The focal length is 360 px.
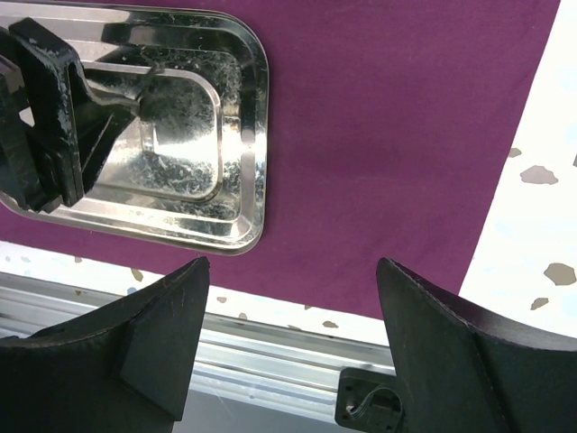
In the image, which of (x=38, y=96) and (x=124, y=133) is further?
(x=124, y=133)

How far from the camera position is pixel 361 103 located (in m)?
0.213

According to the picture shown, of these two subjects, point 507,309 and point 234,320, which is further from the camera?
point 234,320

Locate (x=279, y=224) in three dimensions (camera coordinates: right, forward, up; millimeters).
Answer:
(-12, 264, -1)

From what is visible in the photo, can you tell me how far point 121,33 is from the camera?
0.749ft

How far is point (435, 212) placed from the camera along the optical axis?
231 mm

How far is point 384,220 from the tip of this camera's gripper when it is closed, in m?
0.114

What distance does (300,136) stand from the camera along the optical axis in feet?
0.758

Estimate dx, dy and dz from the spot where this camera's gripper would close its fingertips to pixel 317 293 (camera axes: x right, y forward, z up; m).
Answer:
(0.019, 0.135, -0.039)

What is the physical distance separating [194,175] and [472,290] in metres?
0.218

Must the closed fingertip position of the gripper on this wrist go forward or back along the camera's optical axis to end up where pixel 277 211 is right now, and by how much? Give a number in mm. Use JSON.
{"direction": "forward", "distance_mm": 111}

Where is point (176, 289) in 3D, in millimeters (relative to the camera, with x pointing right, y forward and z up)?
(-36, 107, -20)

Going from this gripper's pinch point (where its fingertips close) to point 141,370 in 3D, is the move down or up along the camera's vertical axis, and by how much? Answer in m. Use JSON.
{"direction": "down", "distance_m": 0.017}

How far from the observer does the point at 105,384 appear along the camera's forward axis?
0.222ft

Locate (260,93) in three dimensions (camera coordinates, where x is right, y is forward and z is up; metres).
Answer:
(-0.022, 0.222, 0.081)

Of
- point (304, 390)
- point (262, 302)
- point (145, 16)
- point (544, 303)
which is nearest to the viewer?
point (145, 16)

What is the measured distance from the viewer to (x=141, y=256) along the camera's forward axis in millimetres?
314

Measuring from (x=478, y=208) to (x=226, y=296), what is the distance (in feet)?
0.693

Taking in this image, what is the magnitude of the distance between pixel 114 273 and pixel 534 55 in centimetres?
35.9

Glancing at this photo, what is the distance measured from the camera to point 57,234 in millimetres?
326

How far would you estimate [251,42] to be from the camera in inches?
8.22

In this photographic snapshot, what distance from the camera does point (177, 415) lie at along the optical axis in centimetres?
10.8

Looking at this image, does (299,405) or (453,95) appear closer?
(453,95)

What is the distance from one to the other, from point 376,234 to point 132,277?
0.229m

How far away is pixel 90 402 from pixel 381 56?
0.670 ft

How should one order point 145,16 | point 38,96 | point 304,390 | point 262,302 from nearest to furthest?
point 38,96
point 145,16
point 262,302
point 304,390
